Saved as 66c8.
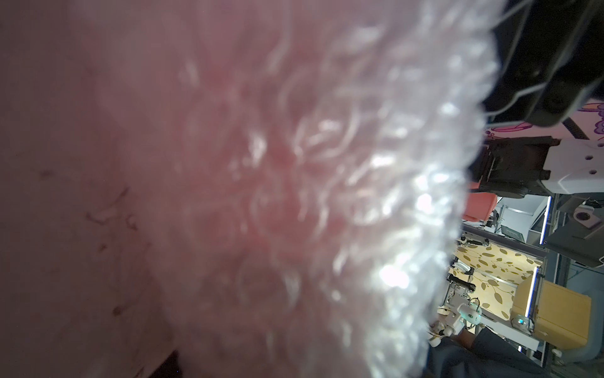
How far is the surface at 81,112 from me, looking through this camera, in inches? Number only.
2

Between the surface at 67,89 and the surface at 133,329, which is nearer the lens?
surface at 67,89

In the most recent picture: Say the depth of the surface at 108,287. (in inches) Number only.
2

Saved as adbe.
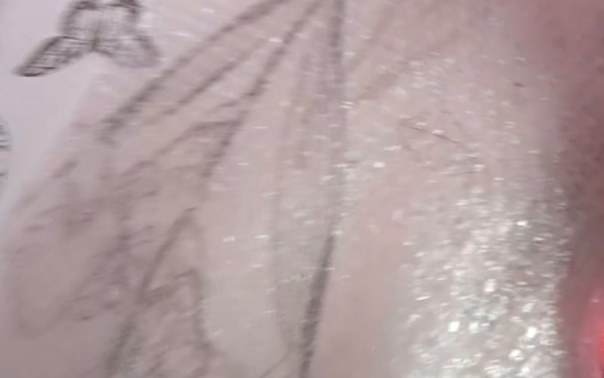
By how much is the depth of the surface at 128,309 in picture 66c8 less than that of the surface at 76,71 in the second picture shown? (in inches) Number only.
11

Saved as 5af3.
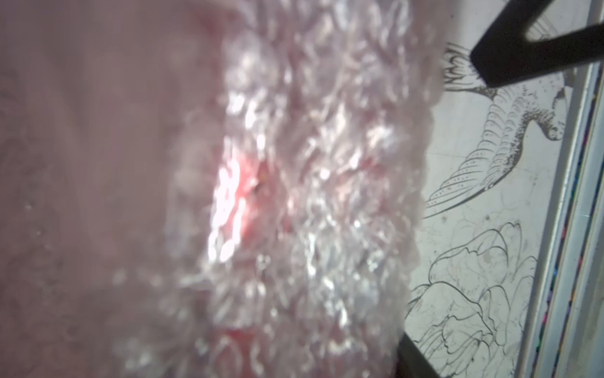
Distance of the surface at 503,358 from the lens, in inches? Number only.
7

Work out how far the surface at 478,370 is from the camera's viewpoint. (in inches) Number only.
7

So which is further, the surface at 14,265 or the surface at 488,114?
surface at 488,114

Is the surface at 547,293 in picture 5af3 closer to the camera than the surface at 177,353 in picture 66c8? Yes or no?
No

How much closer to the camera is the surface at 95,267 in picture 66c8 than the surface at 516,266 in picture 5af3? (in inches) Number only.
4

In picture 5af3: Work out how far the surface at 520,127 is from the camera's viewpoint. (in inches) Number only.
6

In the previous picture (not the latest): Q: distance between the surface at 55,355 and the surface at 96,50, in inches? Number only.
6

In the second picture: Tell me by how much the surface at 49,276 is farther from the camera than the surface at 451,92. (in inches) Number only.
2

